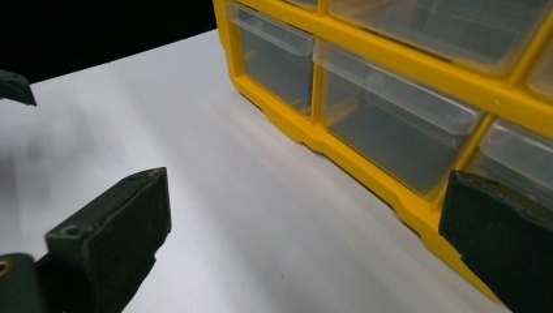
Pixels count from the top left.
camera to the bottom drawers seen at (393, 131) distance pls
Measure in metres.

0.196 m.

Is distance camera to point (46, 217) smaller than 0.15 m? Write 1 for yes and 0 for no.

0

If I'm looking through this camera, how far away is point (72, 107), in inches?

13.7 in.

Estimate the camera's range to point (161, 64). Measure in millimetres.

416 mm.

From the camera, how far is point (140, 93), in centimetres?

36.4 cm.

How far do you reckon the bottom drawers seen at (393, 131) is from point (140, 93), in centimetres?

31.3 cm.

